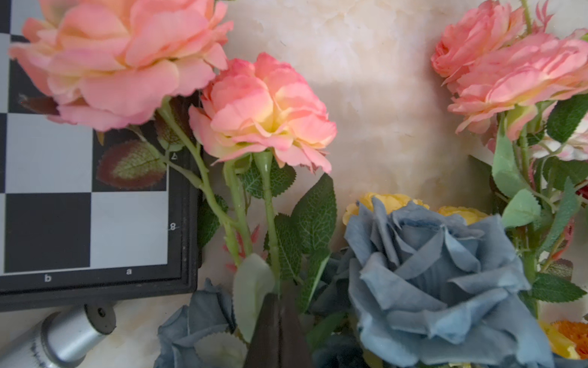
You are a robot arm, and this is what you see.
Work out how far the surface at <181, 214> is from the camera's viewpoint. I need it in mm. The surface at <181, 214> sits about 135mm away.
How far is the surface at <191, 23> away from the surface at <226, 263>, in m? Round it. Around 0.14m, point to point.
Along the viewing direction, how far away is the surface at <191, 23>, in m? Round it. Roughly 0.08m.
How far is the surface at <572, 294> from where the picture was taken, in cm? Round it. 19cm.
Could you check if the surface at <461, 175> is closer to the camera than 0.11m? no
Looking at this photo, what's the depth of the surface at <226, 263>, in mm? Close to 177mm.
